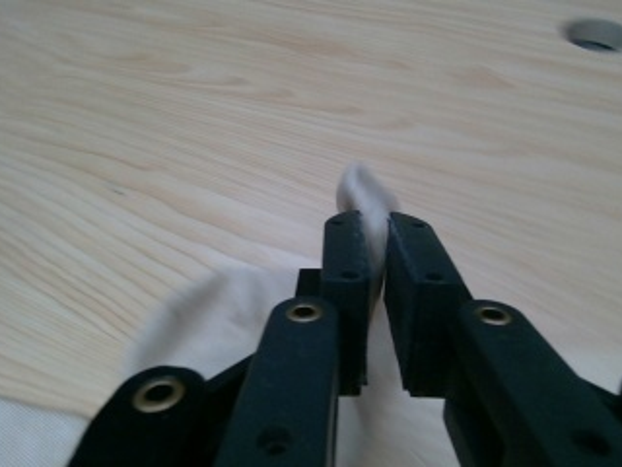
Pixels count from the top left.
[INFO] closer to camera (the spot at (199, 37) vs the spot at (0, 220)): The spot at (0, 220).
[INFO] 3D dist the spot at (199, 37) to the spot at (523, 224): 28.2 cm.
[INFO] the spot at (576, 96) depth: 25.3 cm.
